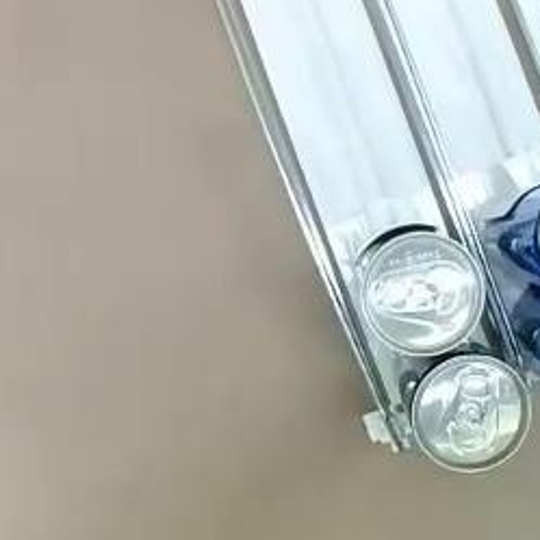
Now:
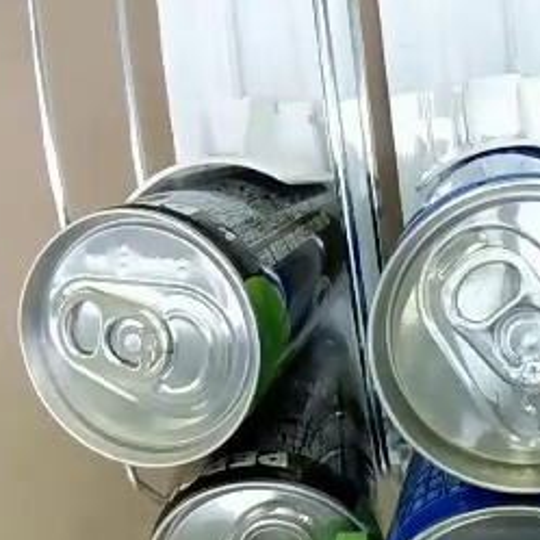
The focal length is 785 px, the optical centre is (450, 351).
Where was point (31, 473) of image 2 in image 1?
[252, 491]
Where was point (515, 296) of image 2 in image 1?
out of view
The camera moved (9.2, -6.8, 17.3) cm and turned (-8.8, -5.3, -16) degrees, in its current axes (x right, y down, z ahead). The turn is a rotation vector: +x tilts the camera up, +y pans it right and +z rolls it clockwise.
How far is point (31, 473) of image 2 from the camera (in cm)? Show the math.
In image 1: (252, 491)
Lens distortion: too large to triangulate
Depth by eye ≈ 29.6 cm
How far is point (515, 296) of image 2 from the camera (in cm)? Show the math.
In image 1: out of view, so can't triangulate
Depth by eye ≈ 12.0 cm
